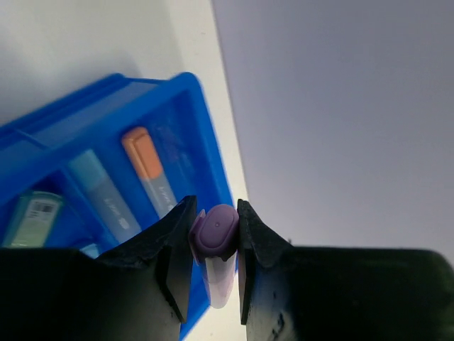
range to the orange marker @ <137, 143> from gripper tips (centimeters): 10.7
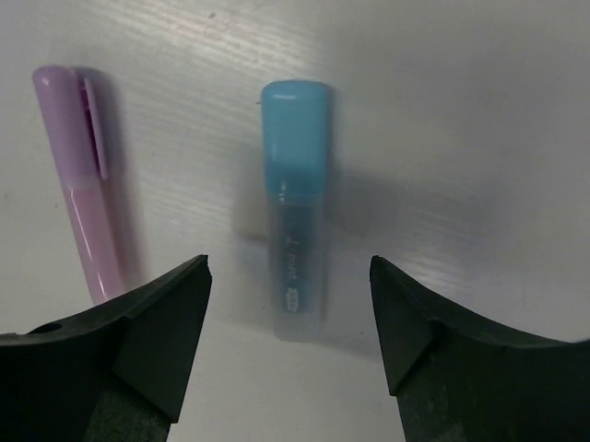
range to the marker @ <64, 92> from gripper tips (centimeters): 10.5
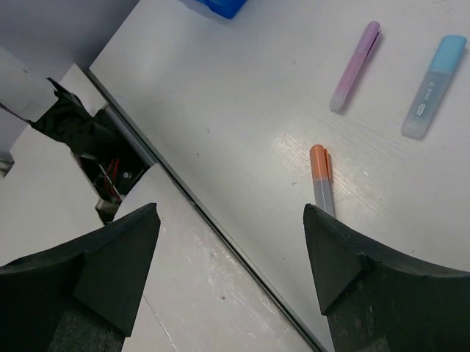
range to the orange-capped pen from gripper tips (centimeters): 21.3
